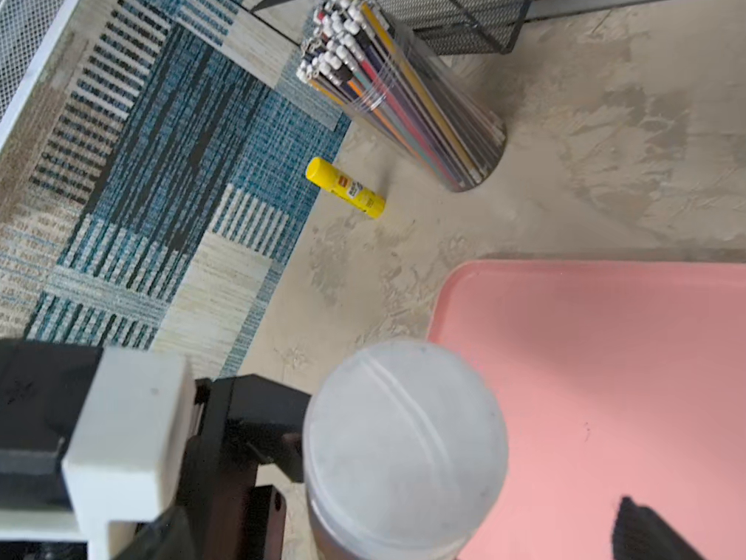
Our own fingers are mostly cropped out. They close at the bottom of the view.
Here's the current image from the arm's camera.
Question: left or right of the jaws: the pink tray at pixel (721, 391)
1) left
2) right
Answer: 2) right

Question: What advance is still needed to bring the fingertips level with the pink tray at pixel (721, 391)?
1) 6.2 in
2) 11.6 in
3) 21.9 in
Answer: 1) 6.2 in

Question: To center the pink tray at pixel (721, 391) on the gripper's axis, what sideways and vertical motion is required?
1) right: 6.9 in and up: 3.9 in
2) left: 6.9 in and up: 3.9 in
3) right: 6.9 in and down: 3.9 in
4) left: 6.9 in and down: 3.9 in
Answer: 3) right: 6.9 in and down: 3.9 in

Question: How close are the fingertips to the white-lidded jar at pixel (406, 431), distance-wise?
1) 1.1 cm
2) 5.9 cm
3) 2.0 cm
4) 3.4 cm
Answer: 4) 3.4 cm

